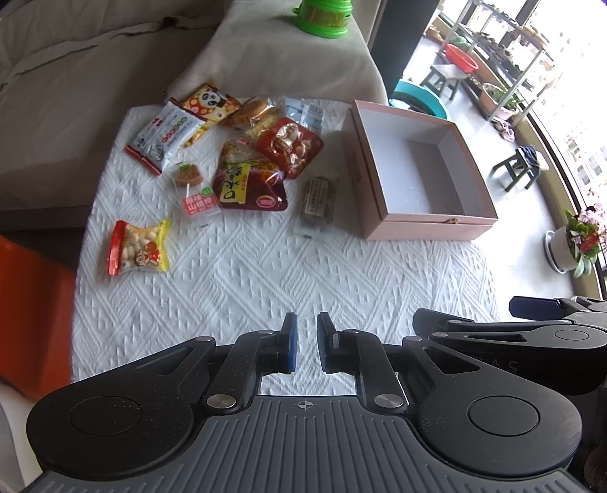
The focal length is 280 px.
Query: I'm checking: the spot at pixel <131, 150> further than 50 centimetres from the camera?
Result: No
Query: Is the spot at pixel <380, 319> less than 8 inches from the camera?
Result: No
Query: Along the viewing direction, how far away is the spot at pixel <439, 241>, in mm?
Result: The depth is 394 millimetres.
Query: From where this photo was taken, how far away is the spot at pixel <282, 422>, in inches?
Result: Somewhere near 2.1 inches.
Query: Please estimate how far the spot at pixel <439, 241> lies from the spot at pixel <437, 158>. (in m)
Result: 0.174 metres or so.
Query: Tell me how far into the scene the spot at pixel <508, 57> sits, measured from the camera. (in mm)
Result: It's 1270 millimetres away.
